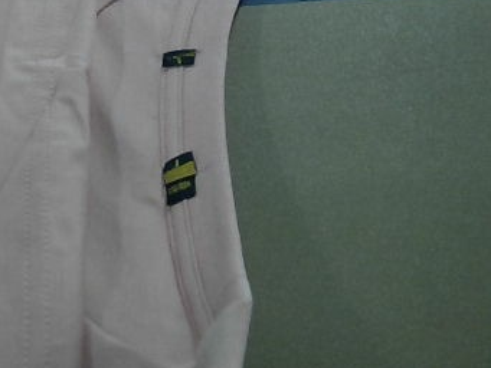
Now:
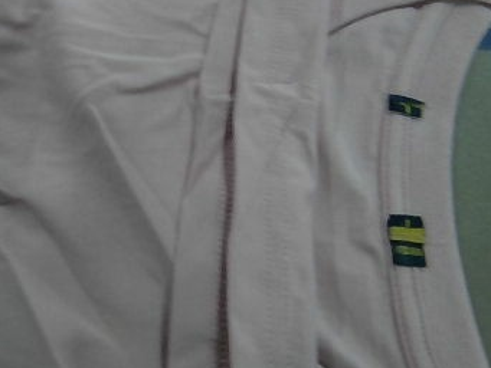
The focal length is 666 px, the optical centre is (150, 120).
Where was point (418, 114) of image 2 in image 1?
[191, 61]
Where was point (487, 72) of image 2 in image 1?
[254, 12]
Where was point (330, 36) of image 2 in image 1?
[103, 9]
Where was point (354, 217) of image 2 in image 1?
[135, 175]
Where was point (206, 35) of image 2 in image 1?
out of view
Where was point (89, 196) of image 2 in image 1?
out of view
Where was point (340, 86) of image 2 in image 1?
[114, 53]
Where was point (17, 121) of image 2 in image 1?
out of view
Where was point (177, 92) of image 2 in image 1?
out of view
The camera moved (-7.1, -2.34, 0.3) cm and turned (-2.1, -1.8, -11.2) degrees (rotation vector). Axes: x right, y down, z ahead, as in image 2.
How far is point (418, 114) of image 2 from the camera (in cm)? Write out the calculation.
Match in image 1: (191, 61)
Lens distortion: small
With the camera's turn undone = (191, 61) rotated by (2.1, 1.8, 11.2) degrees = (225, 47)
Shift in x = 225 - 418 = -193 px
Pixels from centre = 225 - 150 = 75 px
Depth = (focal length * move right - pixels from centre * move ahead) / shift = (666 * (-7.1) - 75 * 0.3) / (-193) = (-4728.6 - 22.5) / (-193) = -4751.1 / (-193) = 24.6 cm
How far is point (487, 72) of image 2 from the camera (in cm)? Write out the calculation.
Match in image 1: (254, 12)
Lens distortion: small
With the camera's turn undone = (254, 12) rotated by (2.1, 1.8, 11.2) degrees = (298, 11)
Shift in x = 298 - 487 = -189 px
Pixels from centre = 298 - 150 = 148 px
Depth = (focal length * move right - pixels from centre * move ahead) / shift = (666 * (-7.1) - 148 * 0.3) / (-189) = (-4728.6 - 44.4) / (-189) = -4773 / (-189) = 25.3 cm
